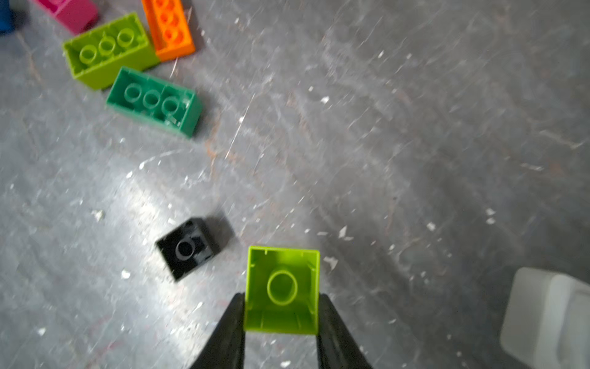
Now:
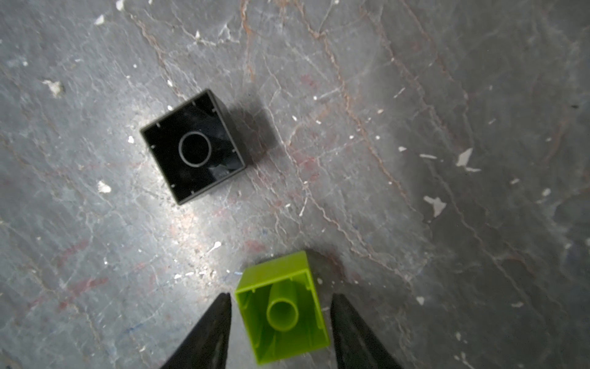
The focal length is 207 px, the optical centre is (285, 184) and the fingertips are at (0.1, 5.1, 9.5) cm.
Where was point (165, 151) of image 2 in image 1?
[167, 251]
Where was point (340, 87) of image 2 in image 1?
[268, 199]
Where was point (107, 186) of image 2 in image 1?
[127, 273]
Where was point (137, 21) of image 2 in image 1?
[151, 173]
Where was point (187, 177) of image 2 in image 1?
[181, 264]
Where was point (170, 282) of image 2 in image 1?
[167, 336]
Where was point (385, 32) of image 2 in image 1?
[289, 168]
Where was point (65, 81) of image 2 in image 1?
[105, 210]
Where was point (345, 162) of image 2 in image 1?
[275, 242]
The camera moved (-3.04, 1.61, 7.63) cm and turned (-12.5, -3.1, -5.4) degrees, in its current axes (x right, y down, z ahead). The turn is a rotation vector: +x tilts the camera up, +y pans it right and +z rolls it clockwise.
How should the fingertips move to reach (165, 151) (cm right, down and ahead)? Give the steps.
Match in image 1: (167, 251)
Lens distortion: small, but non-square pixels can throw off triangulation
Estimated depth ≈ 8.6 cm
Right of the camera = (x - centre x) * depth / focal length = (165 - 285) * 8.6 / 207 = -5.0 cm
Down from the camera = (y - centre y) * depth / focal length = (151 - 184) * 8.6 / 207 = -1.4 cm
From the fingertips = (right, down, depth) - fingertips = (-5.0, -1.4, 8.6) - (0.1, 5.1, 9.5) = (-5.1, -6.5, -0.9) cm
Between the fingers? no
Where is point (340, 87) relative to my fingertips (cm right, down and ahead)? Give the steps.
Match in image 1: (268, 199)
Lens distortion: small, but non-square pixels can throw off triangulation
Estimated depth ≈ 9.9 cm
Right of the camera ≈ 2.7 cm
Down from the camera ≈ -4.3 cm
From the fingertips = (right, down, depth) - fingertips = (2.7, -4.3, 9.9) - (0.1, 5.1, 9.5) = (2.6, -9.4, 0.4) cm
Between the fingers? no
